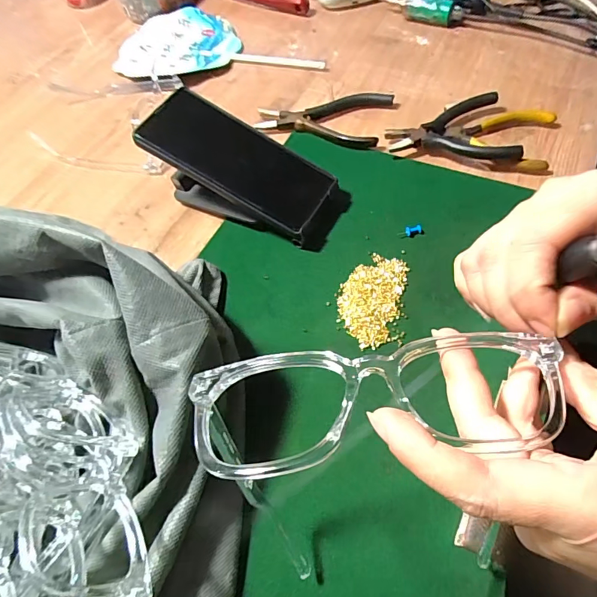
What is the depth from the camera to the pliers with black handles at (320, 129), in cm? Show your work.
Edges: (262, 109), (391, 108)
Actual span parallel to the image plane ≈ 14.3 cm
Span in the image = √((391 - 262)² + (109 - 108)²) = 129 px
Focal length ≈ 420 px
Depth = focal length · actual span / span in the image = 420 · 14.3 / 129 = 46.6 cm
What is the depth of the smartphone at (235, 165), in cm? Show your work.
Edges: (152, 111), (321, 215)
Actual span parallel to the image plane ≈ 17.7 cm
Span in the image = √((321 - 152)² + (215 - 111)²) = 198 px
Depth = focal length · actual span / span in the image = 420 · 17.7 / 198 = 37.5 cm
